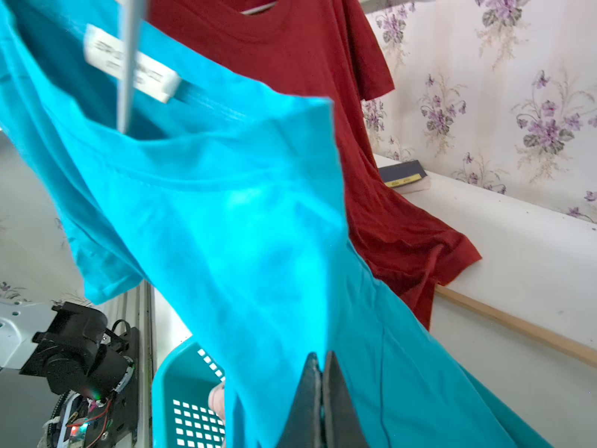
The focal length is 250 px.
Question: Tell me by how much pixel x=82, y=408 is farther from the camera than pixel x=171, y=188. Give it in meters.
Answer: 0.309 metres.

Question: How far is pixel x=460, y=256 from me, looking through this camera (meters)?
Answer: 0.382 metres.

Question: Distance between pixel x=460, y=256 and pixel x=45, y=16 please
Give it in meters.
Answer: 0.477 metres.

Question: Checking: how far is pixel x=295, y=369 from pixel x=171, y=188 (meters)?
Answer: 0.093 metres.

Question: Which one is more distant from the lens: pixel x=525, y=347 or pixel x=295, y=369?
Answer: Pixel x=525, y=347.

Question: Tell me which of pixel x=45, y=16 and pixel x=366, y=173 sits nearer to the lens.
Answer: Pixel x=45, y=16.

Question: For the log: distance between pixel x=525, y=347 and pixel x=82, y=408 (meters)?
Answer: 0.649 metres.

